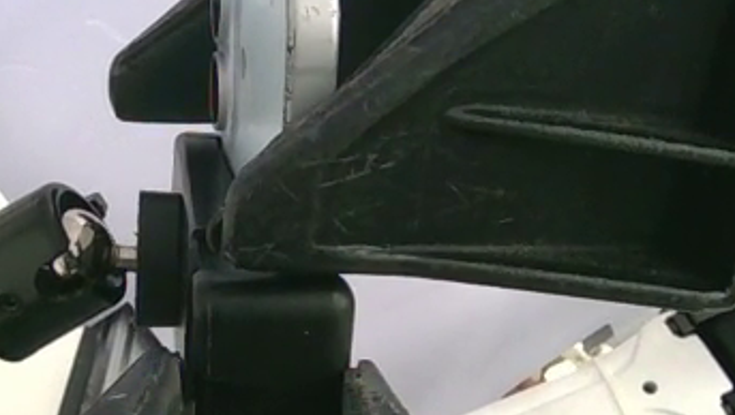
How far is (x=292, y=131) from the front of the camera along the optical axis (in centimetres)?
13.1

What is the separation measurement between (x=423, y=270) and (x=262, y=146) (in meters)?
0.031

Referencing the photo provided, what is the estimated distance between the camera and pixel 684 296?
5.75 inches

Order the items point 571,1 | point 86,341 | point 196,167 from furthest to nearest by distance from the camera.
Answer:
point 86,341
point 196,167
point 571,1

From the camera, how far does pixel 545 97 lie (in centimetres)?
13.8

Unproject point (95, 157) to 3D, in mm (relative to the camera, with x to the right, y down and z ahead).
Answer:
(-202, -37, 679)

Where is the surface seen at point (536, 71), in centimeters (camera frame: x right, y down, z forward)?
(2.4, -1.9, 13.7)

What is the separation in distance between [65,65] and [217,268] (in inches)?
22.09

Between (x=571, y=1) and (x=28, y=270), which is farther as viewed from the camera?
(x=28, y=270)

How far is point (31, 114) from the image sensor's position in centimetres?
65.9

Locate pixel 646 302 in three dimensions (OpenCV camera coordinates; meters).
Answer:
(0.043, 0.015, 0.146)

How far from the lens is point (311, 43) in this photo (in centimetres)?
13.5

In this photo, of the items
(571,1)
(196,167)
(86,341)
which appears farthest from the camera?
(86,341)

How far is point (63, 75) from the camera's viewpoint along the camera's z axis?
0.655 meters

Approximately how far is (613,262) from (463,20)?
45 millimetres

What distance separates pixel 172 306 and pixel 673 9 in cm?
9.0

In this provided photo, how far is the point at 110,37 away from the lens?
0.652 meters

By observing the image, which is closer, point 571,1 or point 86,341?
point 571,1

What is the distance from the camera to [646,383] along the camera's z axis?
0.450 metres

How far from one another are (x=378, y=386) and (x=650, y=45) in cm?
6.4

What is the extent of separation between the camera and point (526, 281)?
0.142m
